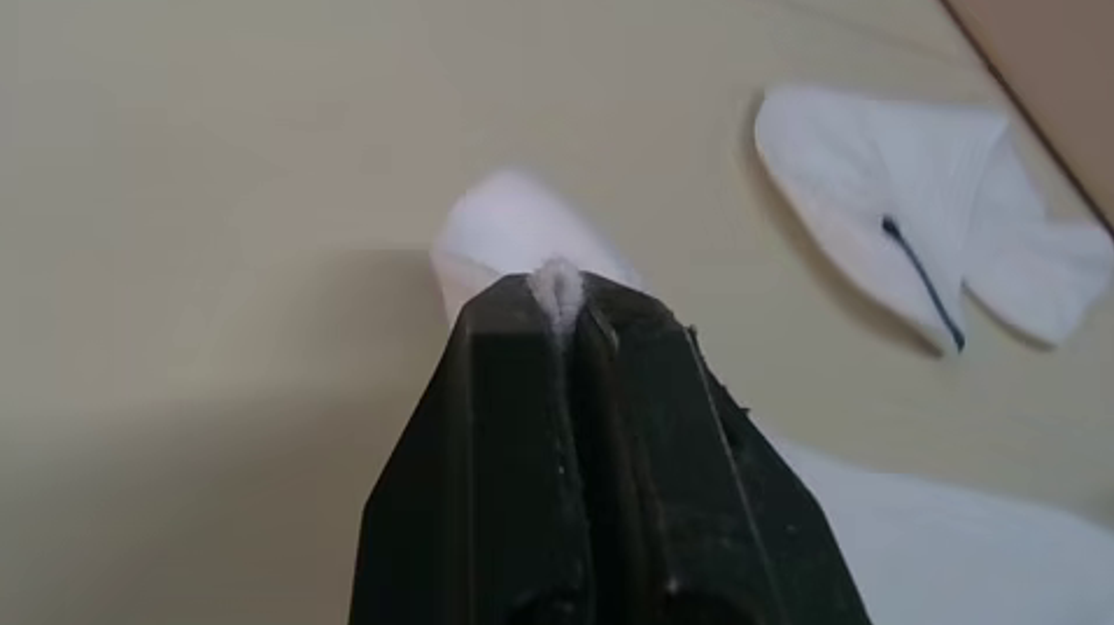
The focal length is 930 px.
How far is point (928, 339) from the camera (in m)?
0.250
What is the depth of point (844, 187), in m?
0.263
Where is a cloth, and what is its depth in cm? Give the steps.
Location: (914, 194)
Endpoints: (833, 91), (1055, 344)
Span in the image = sqrt((1055 - 833)^2 + (344 - 91)^2) = 337 px
Real span: about 10.4 cm
Distance from the camera = focal length * real span / span in the image = 930 * 10.4 / 337 = 28.7 cm
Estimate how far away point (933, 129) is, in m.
0.307
